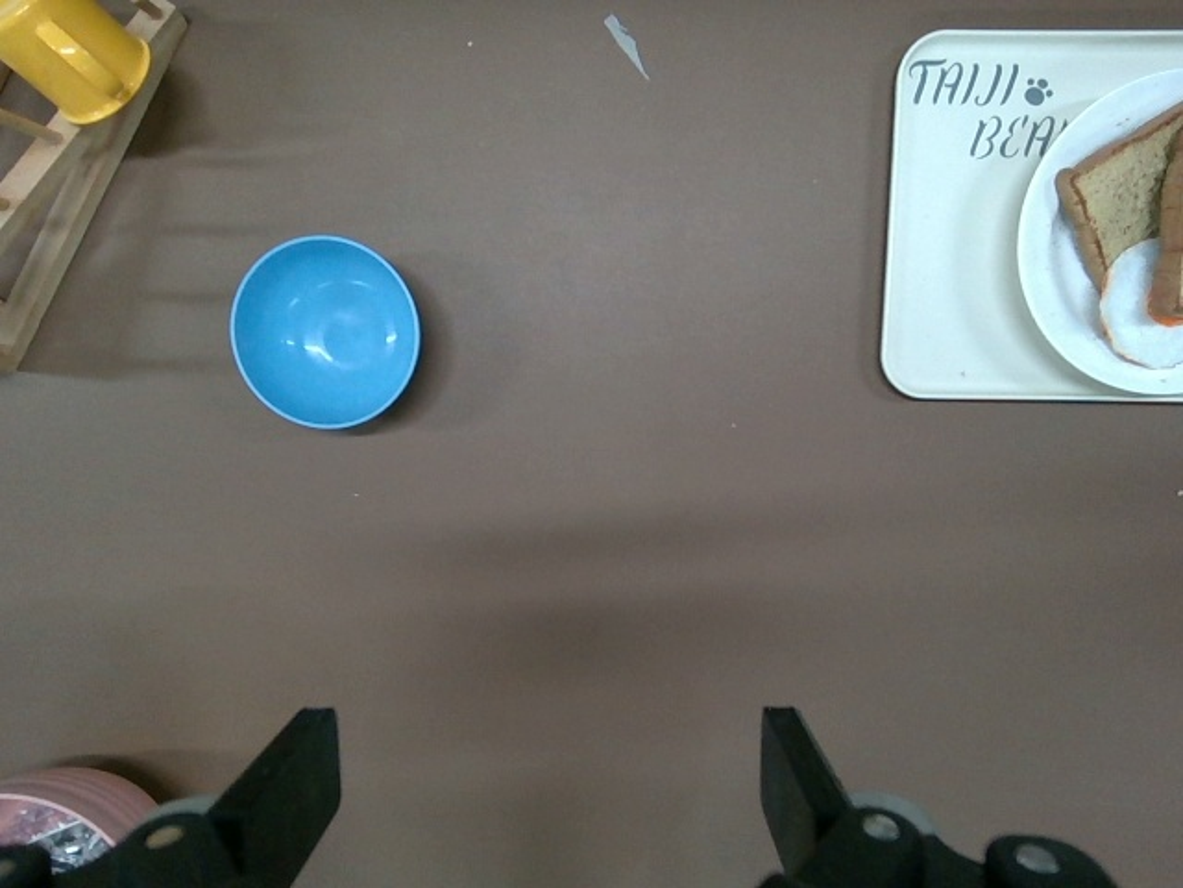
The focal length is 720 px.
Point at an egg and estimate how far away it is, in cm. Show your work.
Location: (1148, 343)
Opposite edges: (1122, 254), (1153, 368)
Apparent size = sqrt((1153 - 1122)^2 + (368 - 254)^2) = 118 px
Actual size: about 9.0 cm
Depth = focal length * actual size / apparent size = 720 * 9.0 / 118 = 54.9 cm
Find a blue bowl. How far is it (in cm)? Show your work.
Location: (322, 315)
Opposite edges: (325, 235), (325, 428)
Apparent size = 428 - 235 = 193 px
Actual size: about 13.5 cm
Depth = focal length * actual size / apparent size = 720 * 13.5 / 193 = 50.4 cm
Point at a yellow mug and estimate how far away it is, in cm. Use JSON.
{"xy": [67, 47], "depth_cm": 43.6}
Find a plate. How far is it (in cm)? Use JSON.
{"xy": [1061, 295], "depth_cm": 53.4}
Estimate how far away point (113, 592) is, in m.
0.58
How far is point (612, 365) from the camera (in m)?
0.55
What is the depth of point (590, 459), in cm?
55.8
